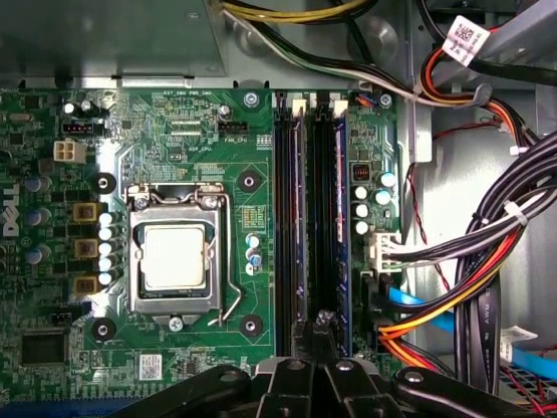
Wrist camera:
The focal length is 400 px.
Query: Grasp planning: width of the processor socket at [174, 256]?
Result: approx. 0.031m
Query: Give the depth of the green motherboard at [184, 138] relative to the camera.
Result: approx. 0.209m
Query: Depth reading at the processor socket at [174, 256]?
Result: approx. 0.200m
